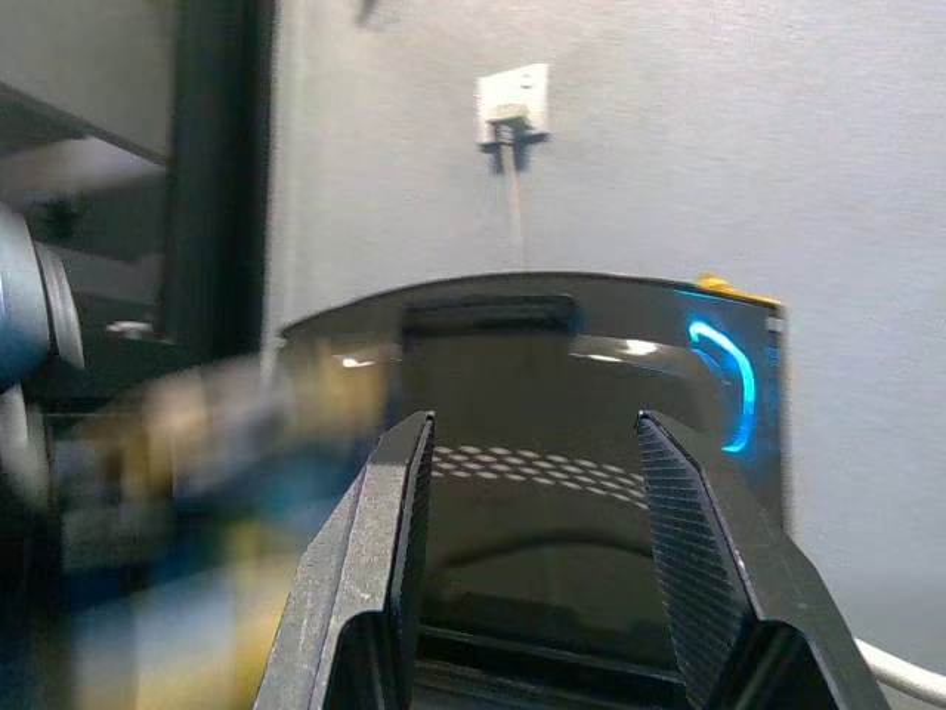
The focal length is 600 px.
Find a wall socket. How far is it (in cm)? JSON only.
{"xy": [523, 85], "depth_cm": 65.5}
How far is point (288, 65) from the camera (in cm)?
78.6
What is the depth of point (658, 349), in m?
0.41
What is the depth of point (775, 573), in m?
0.07
